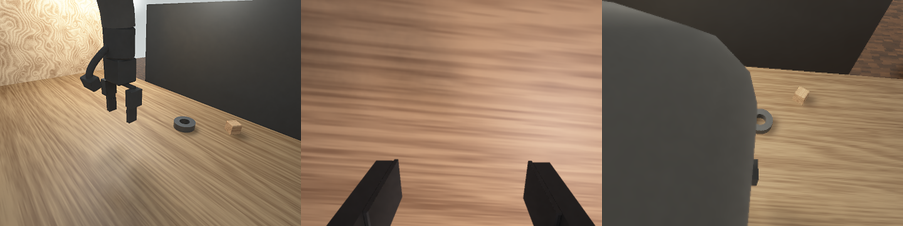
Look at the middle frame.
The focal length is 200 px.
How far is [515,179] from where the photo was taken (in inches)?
7.67

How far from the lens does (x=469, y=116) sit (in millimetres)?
175

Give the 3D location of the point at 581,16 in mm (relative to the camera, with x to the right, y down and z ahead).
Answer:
(99, -73, 146)

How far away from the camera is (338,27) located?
15.6cm

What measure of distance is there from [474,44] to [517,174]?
128 mm

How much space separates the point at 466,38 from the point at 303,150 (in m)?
0.175

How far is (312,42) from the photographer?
160 millimetres

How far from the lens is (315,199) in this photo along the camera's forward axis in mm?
209

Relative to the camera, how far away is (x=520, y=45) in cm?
15.5

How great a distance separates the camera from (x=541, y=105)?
17.0 centimetres

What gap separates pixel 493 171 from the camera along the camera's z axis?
19.2 cm

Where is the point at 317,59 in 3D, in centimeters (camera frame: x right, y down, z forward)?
(-10.4, -4.2, 16.4)

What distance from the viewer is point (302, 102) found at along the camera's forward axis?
176 millimetres

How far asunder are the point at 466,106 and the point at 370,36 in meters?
0.093

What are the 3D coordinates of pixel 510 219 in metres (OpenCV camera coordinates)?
(0.064, 0.114, 0.211)
